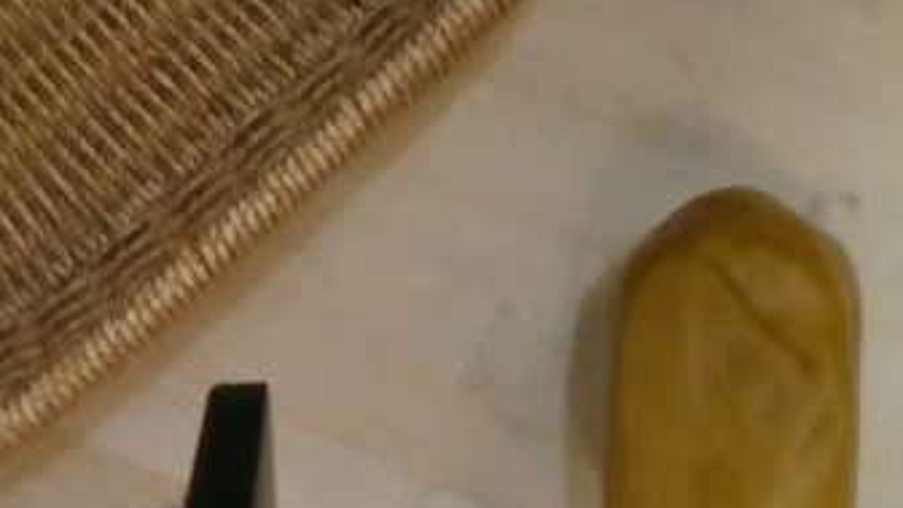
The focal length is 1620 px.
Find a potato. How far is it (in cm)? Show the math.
Pixel: (735, 407)
Endpoints: (609, 403), (859, 416)
Span in pixels = sqrt((859 - 609)^2 + (416 - 403)^2) = 250 px
Real span: about 4.9 cm
Distance = focal length * real span / span in pixels = 1620 * 4.9 / 250 = 31.8 cm
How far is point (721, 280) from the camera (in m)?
0.333
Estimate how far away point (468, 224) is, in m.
0.399
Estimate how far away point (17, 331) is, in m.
0.404
